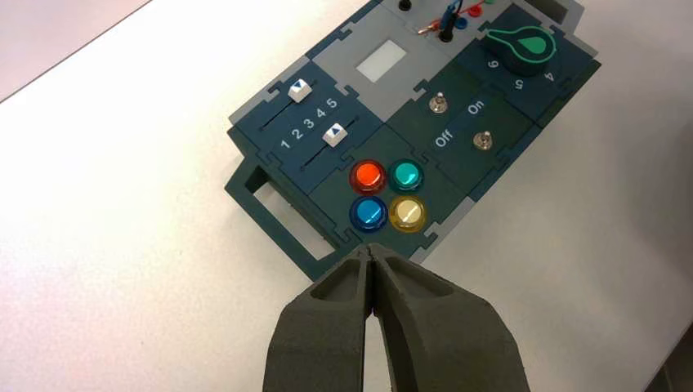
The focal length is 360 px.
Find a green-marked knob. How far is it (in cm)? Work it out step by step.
Position in the image: (523, 46)
Edge pixels: (518, 28), (522, 75)
Apparent span = sqrt((522 - 518)^2 + (75 - 28)^2) = 47 px
Physical span ≈ 4.4 cm
Distance = focal length * physical span / apparent span = 360 * 4.4 / 47 = 33.7 cm
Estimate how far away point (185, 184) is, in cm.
40.5
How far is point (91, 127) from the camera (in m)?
0.425
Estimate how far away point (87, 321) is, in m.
0.364
